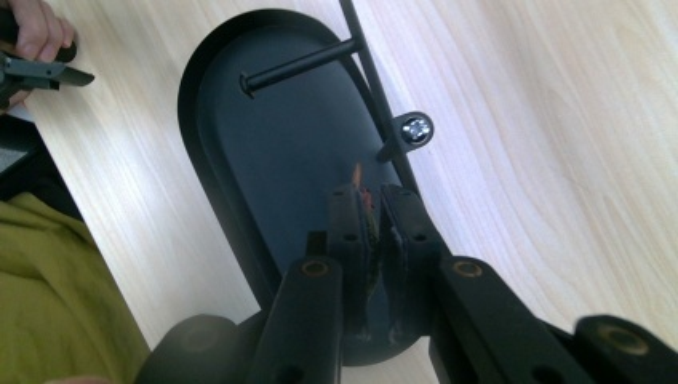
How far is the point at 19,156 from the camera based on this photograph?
49.5cm

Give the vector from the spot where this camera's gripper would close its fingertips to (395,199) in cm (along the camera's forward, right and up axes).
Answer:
(-1.7, 0.7, 0.4)

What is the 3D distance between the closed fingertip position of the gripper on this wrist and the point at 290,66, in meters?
0.055

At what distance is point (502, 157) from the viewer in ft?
0.961

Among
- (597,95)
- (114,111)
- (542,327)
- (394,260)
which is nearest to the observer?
(542,327)

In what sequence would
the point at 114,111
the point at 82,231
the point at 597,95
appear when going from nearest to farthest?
the point at 597,95 → the point at 114,111 → the point at 82,231

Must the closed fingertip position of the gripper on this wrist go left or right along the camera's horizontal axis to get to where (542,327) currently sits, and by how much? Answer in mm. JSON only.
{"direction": "right", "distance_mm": 22}

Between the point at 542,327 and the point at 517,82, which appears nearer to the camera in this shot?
the point at 542,327

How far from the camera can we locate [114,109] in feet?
1.025

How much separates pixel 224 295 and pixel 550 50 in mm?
352

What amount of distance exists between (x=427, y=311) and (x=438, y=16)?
11.10 inches

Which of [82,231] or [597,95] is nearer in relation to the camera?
[597,95]

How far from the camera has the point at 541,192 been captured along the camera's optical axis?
29.2 cm

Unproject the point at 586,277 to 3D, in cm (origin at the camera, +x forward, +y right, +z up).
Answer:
(29.4, 21.1, -7.3)

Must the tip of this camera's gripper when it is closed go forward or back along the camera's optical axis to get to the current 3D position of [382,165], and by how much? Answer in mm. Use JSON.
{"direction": "forward", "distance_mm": 183}

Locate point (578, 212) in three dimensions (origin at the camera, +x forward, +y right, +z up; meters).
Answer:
(0.291, 0.202, -0.017)

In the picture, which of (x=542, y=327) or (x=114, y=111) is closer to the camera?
(x=542, y=327)

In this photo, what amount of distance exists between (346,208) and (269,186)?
224mm

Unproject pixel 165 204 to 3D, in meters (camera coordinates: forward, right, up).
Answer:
(0.315, -0.157, -0.011)

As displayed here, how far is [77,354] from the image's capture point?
14.00 inches

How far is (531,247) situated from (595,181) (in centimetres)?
7.5

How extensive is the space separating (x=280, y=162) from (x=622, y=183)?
28.7 centimetres

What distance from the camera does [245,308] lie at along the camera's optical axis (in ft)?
1.044

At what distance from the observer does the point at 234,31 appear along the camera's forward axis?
0.933ft

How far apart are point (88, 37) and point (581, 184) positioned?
1.469ft

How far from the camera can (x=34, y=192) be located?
42.1 cm

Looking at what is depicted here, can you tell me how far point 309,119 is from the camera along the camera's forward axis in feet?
0.980
